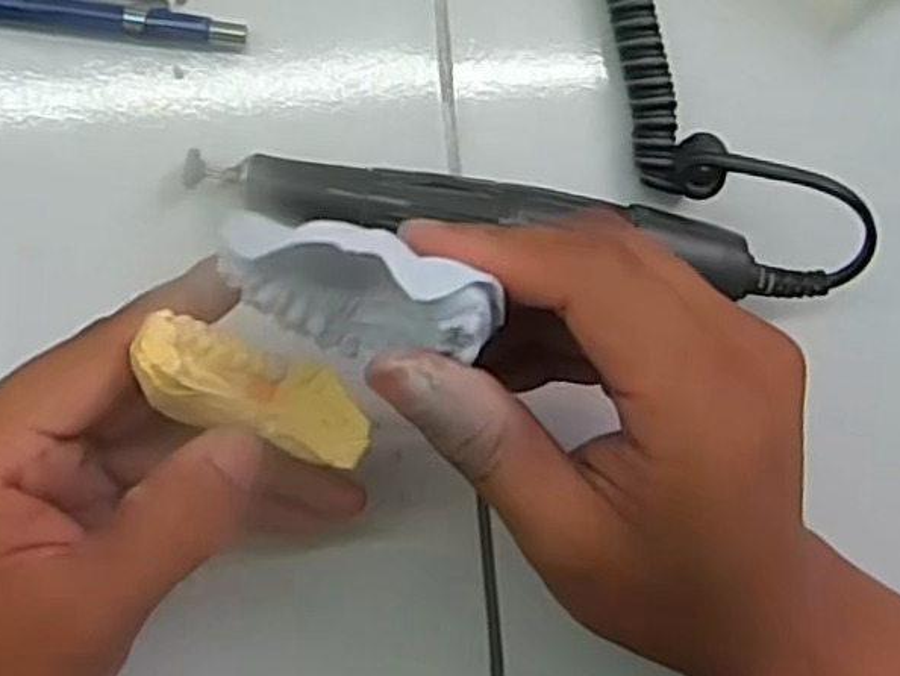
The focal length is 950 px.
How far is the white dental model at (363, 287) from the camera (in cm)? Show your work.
Opposite edges: (221, 229), (493, 336)
True size: about 6.6 cm
Size in the image = sqrt((493 - 221)^2 + (336 - 229)^2) = 292 px
Depth = focal length * true size / size in the image = 950 * 6.6 / 292 = 21.5 cm
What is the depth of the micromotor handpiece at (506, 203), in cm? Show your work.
Opposite edges: (185, 167), (828, 277)
True size: about 18.7 cm
Size in the image = sqrt((828 - 185)^2 + (277 - 167)^2) = 652 px
Depth = focal length * true size / size in the image = 950 * 18.7 / 652 = 27.2 cm
